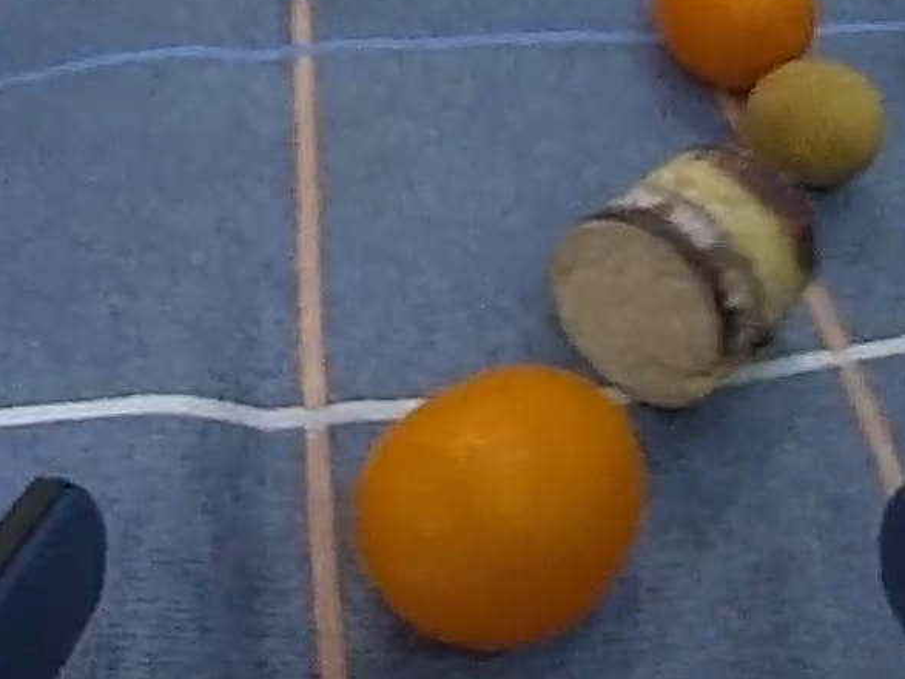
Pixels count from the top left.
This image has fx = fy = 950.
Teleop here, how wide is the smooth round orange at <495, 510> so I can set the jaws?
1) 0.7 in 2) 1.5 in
2) 1.5 in

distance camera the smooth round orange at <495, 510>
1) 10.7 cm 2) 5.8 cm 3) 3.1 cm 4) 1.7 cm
1) 10.7 cm

